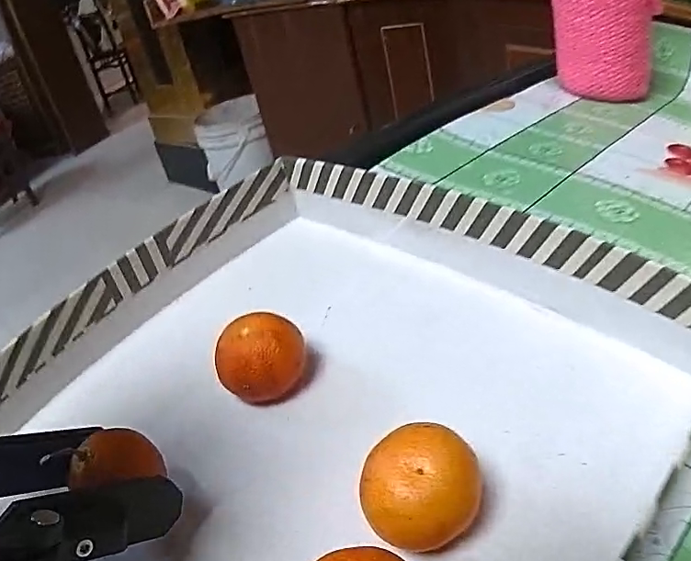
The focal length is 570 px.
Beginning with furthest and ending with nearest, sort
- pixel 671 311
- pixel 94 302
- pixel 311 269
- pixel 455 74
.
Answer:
pixel 455 74
pixel 311 269
pixel 94 302
pixel 671 311

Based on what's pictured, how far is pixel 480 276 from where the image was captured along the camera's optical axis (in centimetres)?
23.1

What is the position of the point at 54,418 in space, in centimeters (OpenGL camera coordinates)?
(-12.6, -5.3, -21.8)

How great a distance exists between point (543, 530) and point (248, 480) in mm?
95

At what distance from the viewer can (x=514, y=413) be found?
176 millimetres

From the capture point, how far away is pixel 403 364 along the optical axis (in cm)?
20.4

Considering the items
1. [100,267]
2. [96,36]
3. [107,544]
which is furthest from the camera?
[96,36]

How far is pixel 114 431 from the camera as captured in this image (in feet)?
0.53

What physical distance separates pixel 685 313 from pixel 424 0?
1.30m

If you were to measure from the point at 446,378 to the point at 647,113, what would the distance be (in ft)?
1.06

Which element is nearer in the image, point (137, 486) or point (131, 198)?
point (137, 486)

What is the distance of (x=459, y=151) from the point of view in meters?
0.35

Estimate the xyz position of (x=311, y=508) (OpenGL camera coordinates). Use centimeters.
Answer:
(-1.1, -6.8, -16.1)

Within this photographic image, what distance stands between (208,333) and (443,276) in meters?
0.10

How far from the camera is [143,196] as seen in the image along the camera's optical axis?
2.36m

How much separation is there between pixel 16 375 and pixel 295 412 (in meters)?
0.12

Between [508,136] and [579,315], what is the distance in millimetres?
196

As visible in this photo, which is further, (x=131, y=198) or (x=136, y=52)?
(x=131, y=198)

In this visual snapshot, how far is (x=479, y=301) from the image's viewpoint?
8.83 inches

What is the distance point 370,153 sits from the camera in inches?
13.86

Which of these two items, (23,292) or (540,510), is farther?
(23,292)

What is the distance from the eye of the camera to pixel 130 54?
207.9 centimetres

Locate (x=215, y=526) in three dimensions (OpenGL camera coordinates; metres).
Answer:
(-0.041, -0.075, -0.161)
